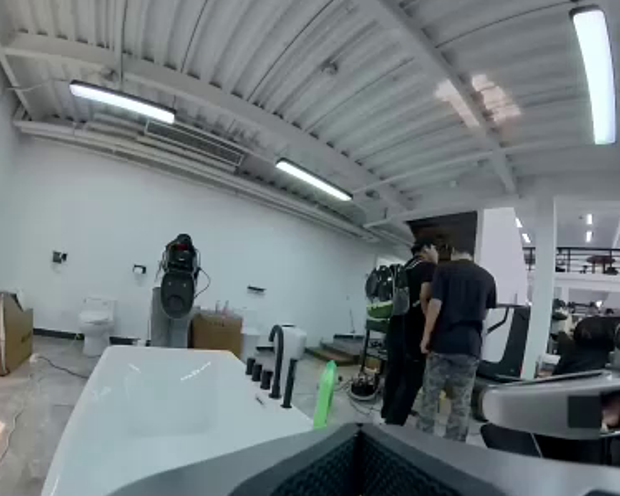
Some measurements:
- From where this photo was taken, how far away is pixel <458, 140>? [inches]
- 89.4 inches.
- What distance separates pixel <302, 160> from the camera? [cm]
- 344.4 centimeters.
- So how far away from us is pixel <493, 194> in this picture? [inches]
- 104.2 inches.
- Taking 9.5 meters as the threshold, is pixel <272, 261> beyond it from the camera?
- No.
